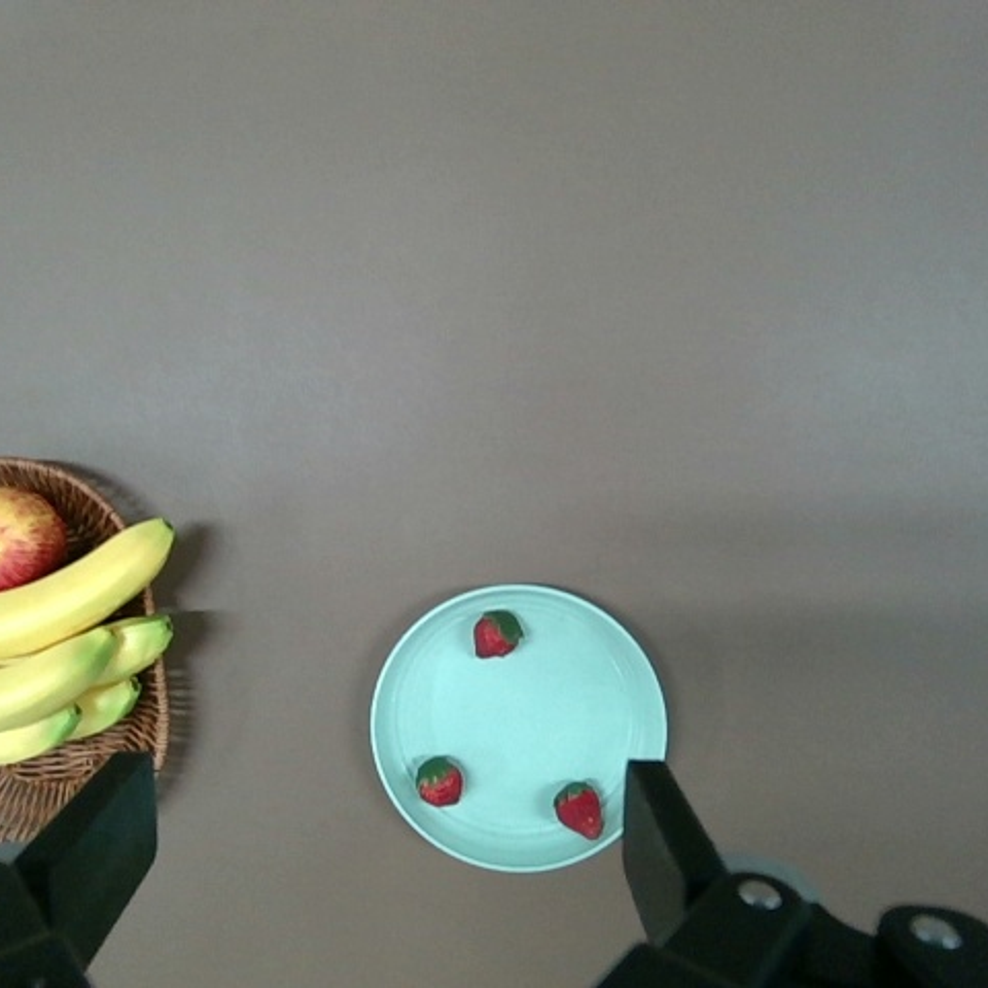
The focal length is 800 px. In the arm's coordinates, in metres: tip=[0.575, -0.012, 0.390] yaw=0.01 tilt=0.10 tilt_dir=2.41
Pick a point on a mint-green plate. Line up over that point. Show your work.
Mint-green plate: pixel (542, 719)
Spot straight below the gripper: (468, 578)
Offset right in the picture: about 0.050 m
Offset up in the picture: about -0.100 m
Picture right, in the arm's axes = (cos(yaw), sin(yaw)) = (cos(0.01), sin(0.01)) = (1.000, 0.010)
Picture up, in the arm's axes = (-sin(yaw), cos(yaw)) = (-0.010, 1.000)
Move = offset right * picture right + offset up * picture up = 0.050 * (1.000, 0.010) + (-0.100) * (-0.010, 1.000) = (0.051, -0.100) m
Target = tip + move = (0.575, -0.012) + (0.051, -0.100) = (0.626, -0.112) m
Distance to move = sqrt(0.051^2 + (-0.100)^2) = 0.112 m
Lined up already (within 0.02 m)? 0.112 >= 0.02, so no
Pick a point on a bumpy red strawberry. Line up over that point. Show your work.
Bumpy red strawberry: pixel (441, 781)
Spot straight below the gripper: (468, 578)
Offset right in the picture: about -0.020 m
Offset up in the picture: about -0.138 m
Picture right, in the arm's axes = (cos(yaw), sin(yaw)) = (cos(0.01), sin(0.01)) = (1.000, 0.010)
Picture up, in the arm's axes = (-sin(yaw), cos(yaw)) = (-0.010, 1.000)
Move = offset right * picture right + offset up * picture up = -0.020 * (1.000, 0.010) + (-0.138) * (-0.010, 1.000) = (-0.019, -0.138) m
Target = tip + move = (0.575, -0.012) + (-0.019, -0.138) = (0.556, -0.150) m
Distance to move = sqrt((-0.019)^2 + (-0.138)^2) = 0.139 m
Lined up already (within 0.02 m)? 0.139 >= 0.02, so no
